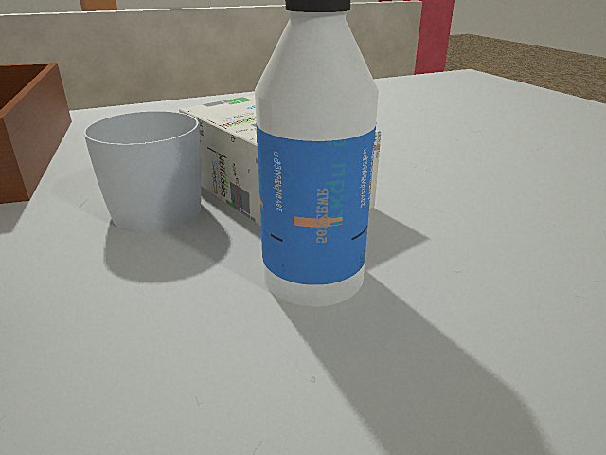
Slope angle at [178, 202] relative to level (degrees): 84
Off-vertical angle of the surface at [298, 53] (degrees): 29
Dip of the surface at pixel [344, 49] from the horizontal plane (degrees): 61
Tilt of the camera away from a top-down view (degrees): 60
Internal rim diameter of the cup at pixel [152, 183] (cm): 7.5
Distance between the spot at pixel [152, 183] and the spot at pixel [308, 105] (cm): 14.9
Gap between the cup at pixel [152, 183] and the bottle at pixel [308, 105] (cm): 7.7
